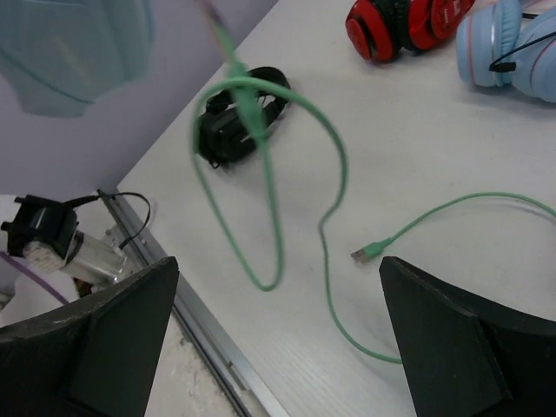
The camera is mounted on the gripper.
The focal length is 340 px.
> Does the light-blue headphones at column 497, row 56 lie to the left of the claw here? Reply YES or NO.
NO
> Would a straight-line move of 0.7 m from the gripper's fingertips be too short to reach the padded ear cup at column 533, row 77? Reply YES or NO.
NO
> fingertips past the light-blue headphones at column 497, row 56 after moving the gripper 0.5 m forward? Reply YES or NO.
YES
